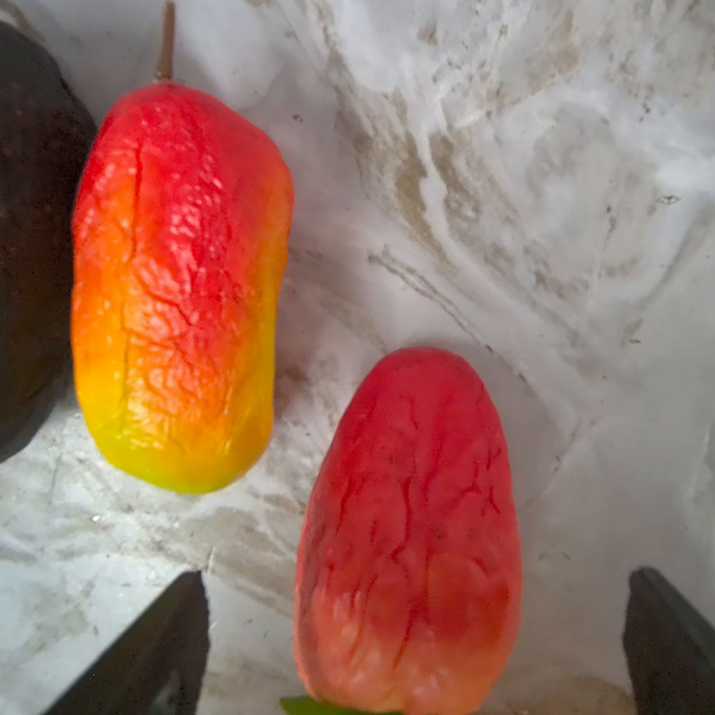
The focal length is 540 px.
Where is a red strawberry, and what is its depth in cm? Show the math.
Position in the image: (408, 539)
Endpoints: (303, 524), (520, 542)
Apparent size = sqrt((520 - 303)^2 + (542 - 524)^2) = 218 px
Real size ≈ 4.7 cm
Distance from the camera = focal length * real size / apparent size = 540 * 4.7 / 218 = 11.6 cm
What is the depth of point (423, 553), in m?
0.11
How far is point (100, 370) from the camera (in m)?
0.10
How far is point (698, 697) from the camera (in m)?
0.07
